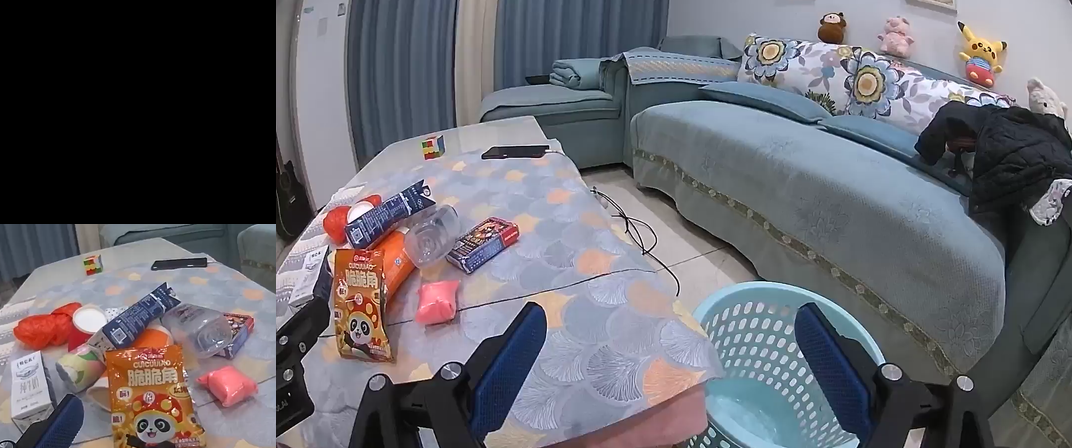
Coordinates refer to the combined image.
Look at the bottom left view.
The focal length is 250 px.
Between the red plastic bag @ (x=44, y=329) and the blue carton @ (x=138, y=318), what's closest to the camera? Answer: Closer: the blue carton
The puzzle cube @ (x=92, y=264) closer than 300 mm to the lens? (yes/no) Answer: no
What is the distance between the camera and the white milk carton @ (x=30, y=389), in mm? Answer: That's 281 mm.
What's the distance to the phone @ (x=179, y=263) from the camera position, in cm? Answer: I'd estimate 68.6 cm.
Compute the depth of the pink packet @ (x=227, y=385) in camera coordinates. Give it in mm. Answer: 239 mm, roughly.
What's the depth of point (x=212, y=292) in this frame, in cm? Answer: I'd say 49.6 cm.
